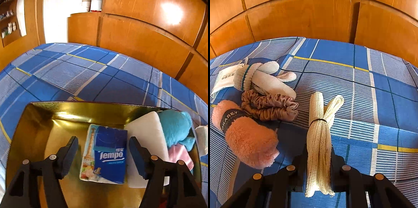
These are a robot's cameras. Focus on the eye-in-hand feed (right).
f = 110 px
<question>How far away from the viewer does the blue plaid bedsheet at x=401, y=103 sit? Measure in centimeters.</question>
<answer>About 15.8 cm.</answer>
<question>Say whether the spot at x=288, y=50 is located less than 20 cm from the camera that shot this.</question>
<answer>Nope</answer>
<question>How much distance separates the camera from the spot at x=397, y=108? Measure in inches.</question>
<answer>Estimated at 6.0 in.</answer>
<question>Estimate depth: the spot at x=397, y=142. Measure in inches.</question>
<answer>4.7 in or so.</answer>
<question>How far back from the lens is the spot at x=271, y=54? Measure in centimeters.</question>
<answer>Maybe 25.6 cm.</answer>
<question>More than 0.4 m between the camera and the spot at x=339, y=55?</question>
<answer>Nope</answer>
